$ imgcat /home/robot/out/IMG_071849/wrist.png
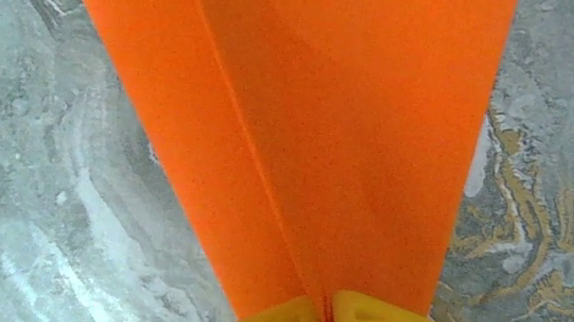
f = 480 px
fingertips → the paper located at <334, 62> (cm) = 5.3
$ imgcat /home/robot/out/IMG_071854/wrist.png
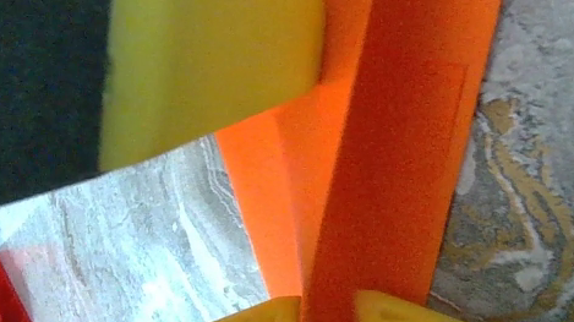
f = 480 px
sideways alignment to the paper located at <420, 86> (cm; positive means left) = -1.6
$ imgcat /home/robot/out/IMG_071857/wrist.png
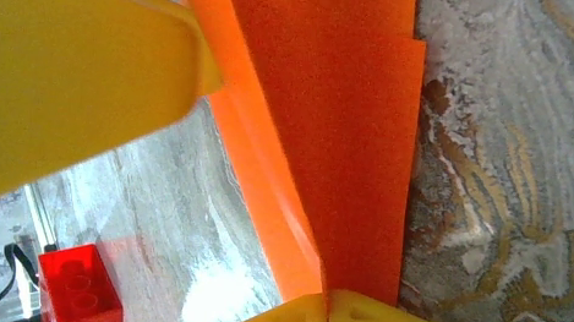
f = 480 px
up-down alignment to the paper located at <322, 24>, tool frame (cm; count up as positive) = 5.4
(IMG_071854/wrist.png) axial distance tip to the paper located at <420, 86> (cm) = 0.9
